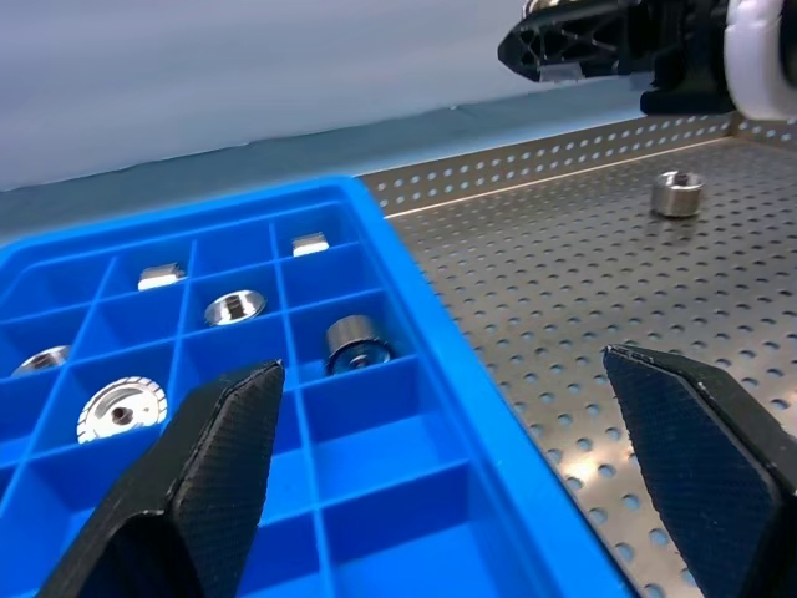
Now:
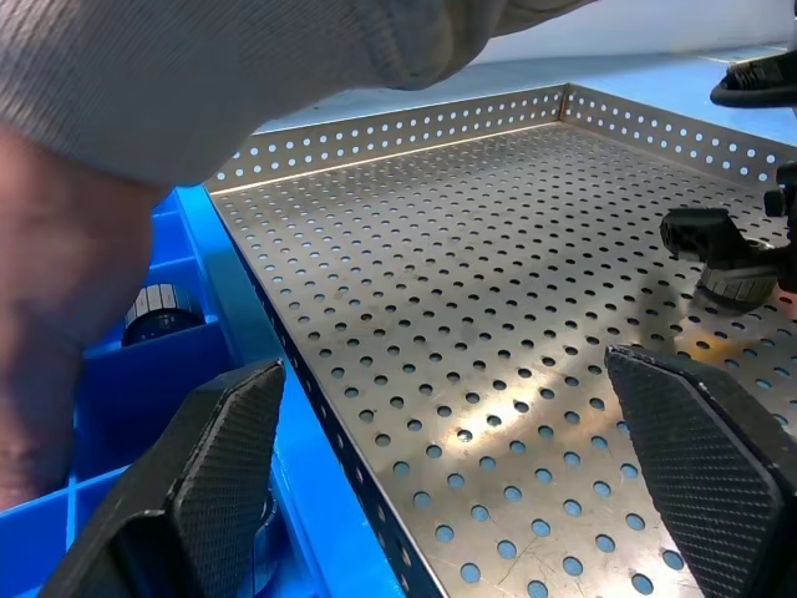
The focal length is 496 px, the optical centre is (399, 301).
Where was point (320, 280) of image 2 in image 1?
[490, 310]
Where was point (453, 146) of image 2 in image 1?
[612, 167]
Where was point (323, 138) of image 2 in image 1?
[479, 165]
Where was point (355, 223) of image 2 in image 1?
[517, 251]
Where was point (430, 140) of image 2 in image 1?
[586, 162]
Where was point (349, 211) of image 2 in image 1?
[508, 238]
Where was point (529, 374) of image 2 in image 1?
hidden
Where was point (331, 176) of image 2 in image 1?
[487, 201]
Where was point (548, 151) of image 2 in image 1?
[720, 171]
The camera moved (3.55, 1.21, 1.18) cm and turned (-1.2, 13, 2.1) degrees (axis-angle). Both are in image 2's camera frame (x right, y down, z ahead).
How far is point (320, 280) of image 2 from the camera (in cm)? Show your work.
In image 1: (490, 310)
Lens distortion: small
Corrected for the turn = (490, 310) rotated by (1.2, -13, -2.1) degrees = (377, 298)
Shift in x = 377 - 320 = 57 px
Pixels from centre = 377 - 399 = -22 px
Depth = (focal length * move right - pixels from centre * move ahead) / shift = (496 * 3.55 - (-22) * 1.18) / 57 = (1760.8 - (-25.96)) / 57 = 1786.76 / 57 = 31.3 cm
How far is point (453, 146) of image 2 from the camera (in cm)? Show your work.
In image 1: (612, 167)
Lens distortion: small
Corrected for the turn = (612, 167) rotated by (1.2, -13, -2.1) degrees = (485, 160)
Shift in x = 485 - 453 = 32 px
Pixels from centre = 485 - 399 = 86 px
Depth = (focal length * move right - pixels from centre * move ahead) / shift = (496 * 3.55 - 86 * 1.18) / 32 = (1760.8 - 101.48) / 32 = 1659.32 / 32 = 51.9 cm
